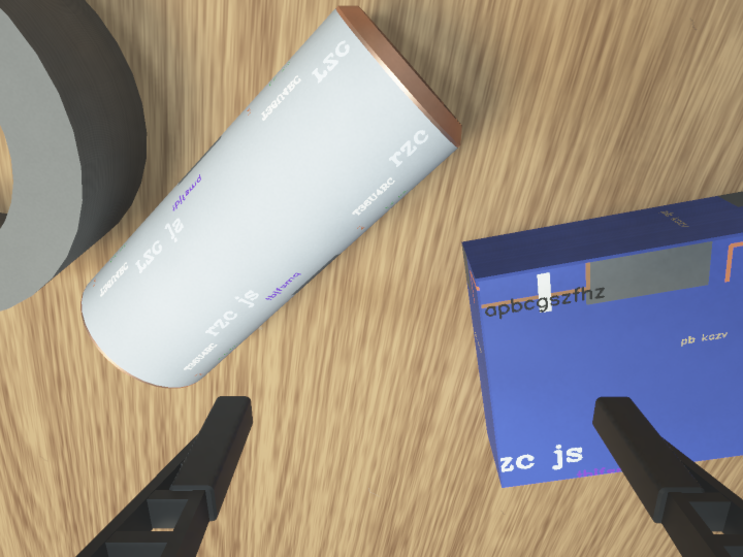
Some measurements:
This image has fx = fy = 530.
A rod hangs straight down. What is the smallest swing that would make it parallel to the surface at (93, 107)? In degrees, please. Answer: 0°
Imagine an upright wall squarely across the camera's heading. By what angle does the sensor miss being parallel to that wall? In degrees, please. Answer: 63°
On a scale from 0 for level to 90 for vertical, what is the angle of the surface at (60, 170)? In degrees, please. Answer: 0°
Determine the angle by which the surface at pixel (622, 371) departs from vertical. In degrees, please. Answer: 90°
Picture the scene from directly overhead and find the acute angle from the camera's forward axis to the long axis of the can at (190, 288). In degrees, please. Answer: 46°
